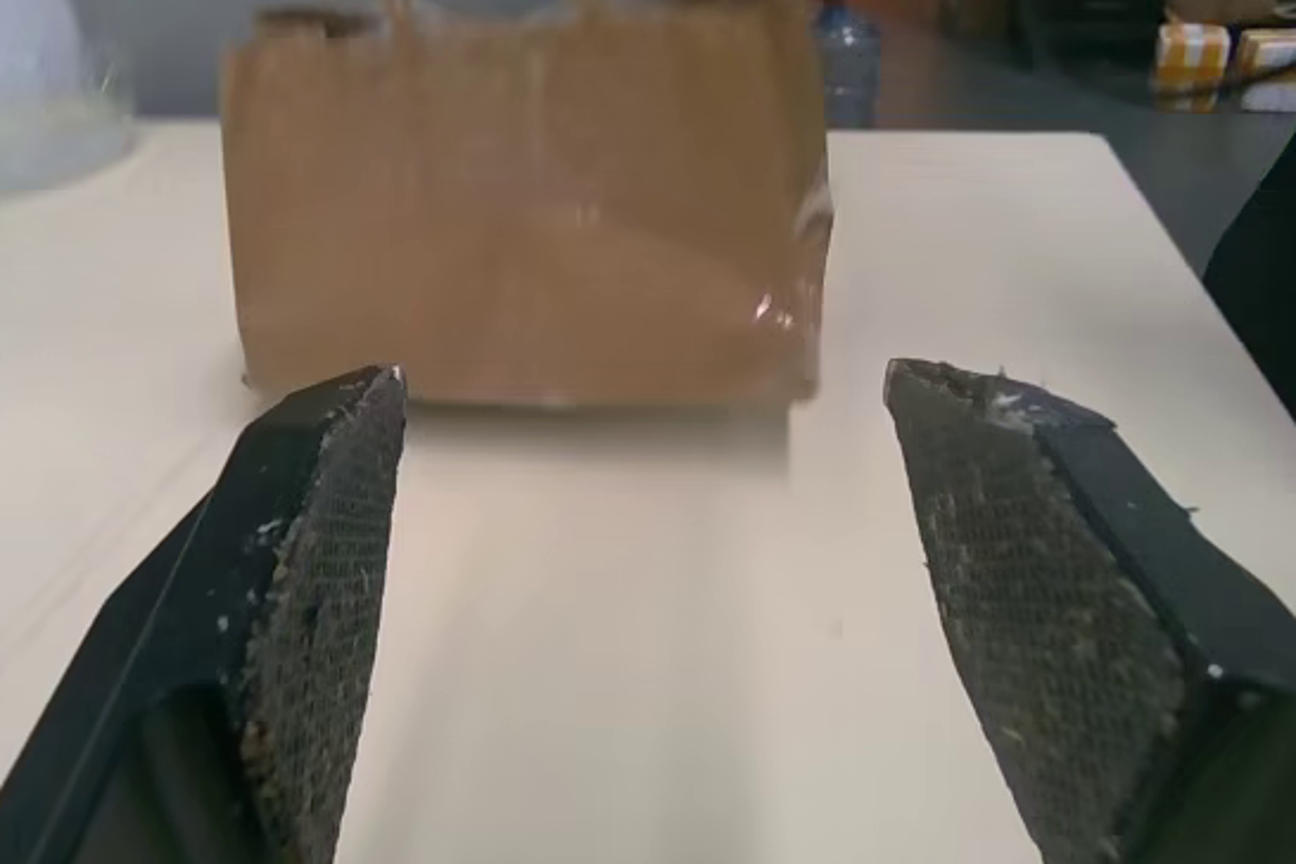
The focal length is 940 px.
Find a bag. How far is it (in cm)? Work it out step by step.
Pixel: (532, 210)
Endpoints: (224, 67), (820, 74)
Apparent span = sqrt((820 - 224)^2 + (74 - 67)^2) = 596 px
True span: about 19.9 cm
Distance = focal length * true span / apparent span = 940 * 19.9 / 596 = 31.4 cm
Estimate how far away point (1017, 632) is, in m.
0.07
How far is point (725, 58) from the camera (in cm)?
28.4
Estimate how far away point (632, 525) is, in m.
0.30
